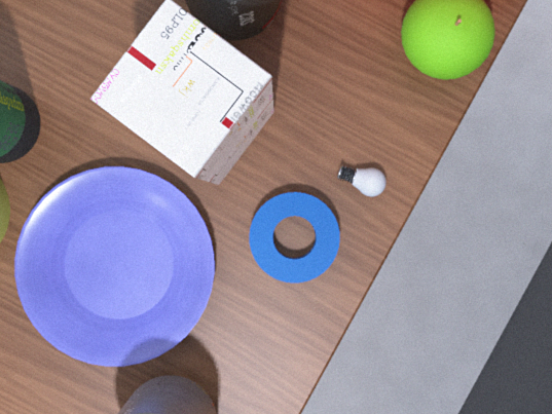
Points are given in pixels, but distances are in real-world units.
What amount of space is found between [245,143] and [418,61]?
13.7 cm

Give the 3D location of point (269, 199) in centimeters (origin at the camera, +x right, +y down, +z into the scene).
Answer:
(-0.5, -0.5, 62.6)

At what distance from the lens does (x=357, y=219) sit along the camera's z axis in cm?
64.4

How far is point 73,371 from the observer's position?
0.65m

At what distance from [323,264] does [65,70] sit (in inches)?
9.63

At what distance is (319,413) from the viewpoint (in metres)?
1.38

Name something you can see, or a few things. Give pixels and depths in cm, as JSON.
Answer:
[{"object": "bulb", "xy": [364, 180], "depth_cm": 62.5}, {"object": "plate", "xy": [114, 266], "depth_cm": 64.1}]

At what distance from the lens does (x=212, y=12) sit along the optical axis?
55.1cm

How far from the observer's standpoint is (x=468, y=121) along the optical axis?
138.0cm

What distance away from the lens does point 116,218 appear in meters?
0.64

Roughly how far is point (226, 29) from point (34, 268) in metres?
0.23

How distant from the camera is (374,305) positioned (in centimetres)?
138.2

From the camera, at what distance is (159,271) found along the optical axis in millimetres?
641

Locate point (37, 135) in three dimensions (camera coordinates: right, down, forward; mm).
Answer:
(-180, -54, 642)
